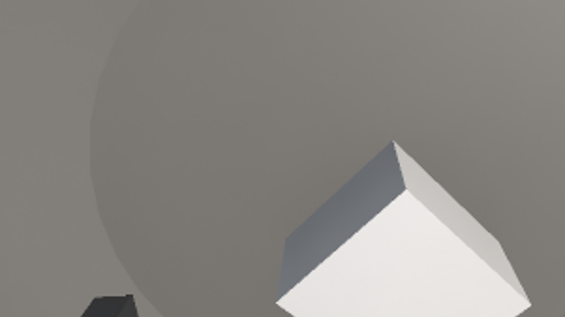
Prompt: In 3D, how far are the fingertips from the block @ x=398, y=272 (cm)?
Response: 1.1 cm.

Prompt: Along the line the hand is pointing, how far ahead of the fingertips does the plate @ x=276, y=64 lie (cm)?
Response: 2.9 cm.

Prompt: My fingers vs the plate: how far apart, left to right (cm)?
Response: 1.8 cm left.

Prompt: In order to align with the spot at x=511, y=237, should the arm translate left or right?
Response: Right.

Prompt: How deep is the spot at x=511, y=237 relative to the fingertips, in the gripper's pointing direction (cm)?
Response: 3.2 cm.

